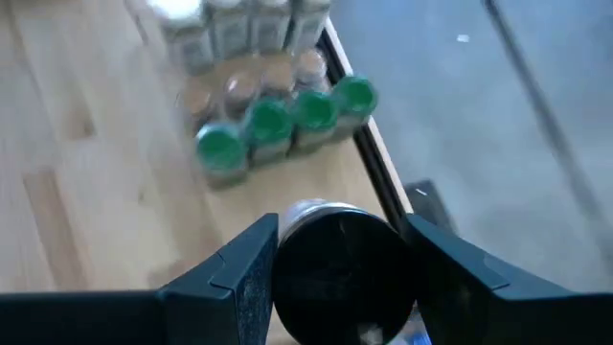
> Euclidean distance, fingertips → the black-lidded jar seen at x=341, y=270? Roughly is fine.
~2 centimetres
